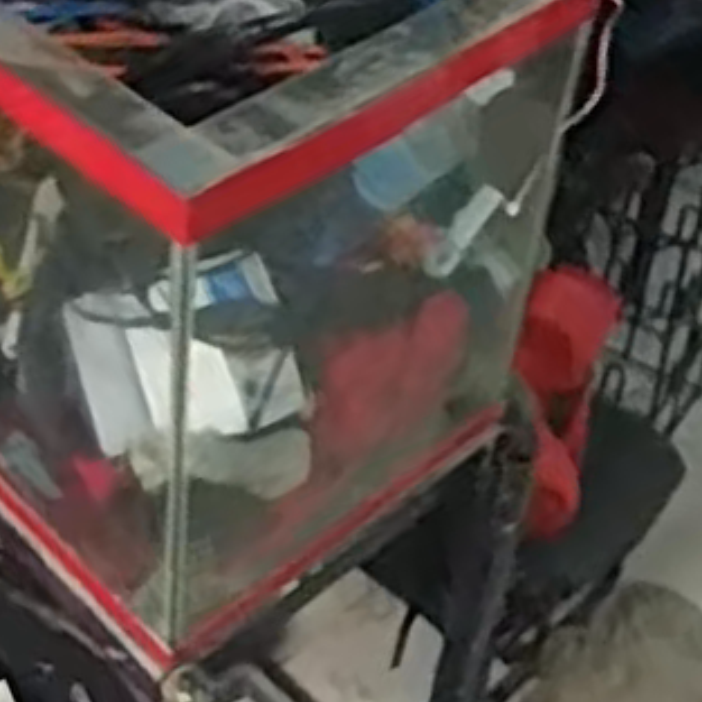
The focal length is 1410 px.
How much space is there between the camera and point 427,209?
126.3 centimetres

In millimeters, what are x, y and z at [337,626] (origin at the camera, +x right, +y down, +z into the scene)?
(-26, 468, 2484)

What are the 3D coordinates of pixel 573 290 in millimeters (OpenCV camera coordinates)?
(314, -89, 2057)

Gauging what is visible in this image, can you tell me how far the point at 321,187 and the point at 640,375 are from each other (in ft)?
5.542

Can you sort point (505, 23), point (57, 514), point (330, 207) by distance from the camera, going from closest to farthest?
point (505, 23), point (330, 207), point (57, 514)

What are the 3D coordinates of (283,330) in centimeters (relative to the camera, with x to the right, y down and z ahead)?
(-5.6, -1.7, 117.3)

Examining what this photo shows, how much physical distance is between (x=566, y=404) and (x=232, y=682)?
2.430 ft

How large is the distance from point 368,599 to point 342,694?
20.0cm

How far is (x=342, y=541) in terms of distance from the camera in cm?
140.0

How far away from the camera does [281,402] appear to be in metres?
1.190

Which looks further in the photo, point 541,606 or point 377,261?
point 541,606

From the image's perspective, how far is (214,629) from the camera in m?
1.287

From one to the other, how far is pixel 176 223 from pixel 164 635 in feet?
1.548

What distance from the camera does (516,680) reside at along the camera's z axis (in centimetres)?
241.9

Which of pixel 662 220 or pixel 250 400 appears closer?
pixel 250 400

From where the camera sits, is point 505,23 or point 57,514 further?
point 57,514

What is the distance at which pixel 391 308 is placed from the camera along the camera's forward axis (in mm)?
1298

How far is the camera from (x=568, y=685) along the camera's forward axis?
2.415 metres

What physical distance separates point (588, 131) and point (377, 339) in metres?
1.683

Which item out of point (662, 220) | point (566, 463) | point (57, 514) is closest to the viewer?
point (57, 514)

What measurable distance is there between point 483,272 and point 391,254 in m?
0.129

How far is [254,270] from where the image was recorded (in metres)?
1.186

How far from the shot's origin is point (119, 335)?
1.221 meters
